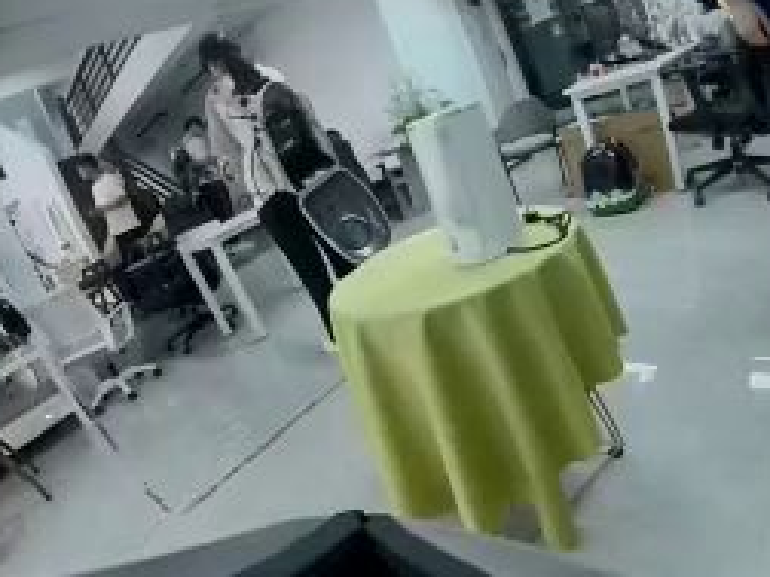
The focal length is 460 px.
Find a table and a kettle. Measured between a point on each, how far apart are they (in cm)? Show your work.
Table: at (484, 349), depth ≈ 66.5 cm
Kettle: at (465, 181), depth ≈ 68.9 cm
Gap in the image plane ≈ 25.7 cm
Depth gap = 68.9 - 66.5 = 2.4 cm
Distance = √(gap in the image plane² + depth gap²) = √(25.7² + 2.4²) = 25.8 cm
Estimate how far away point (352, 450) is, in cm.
151.4
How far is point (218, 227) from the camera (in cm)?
291.8
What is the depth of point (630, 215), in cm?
237.2
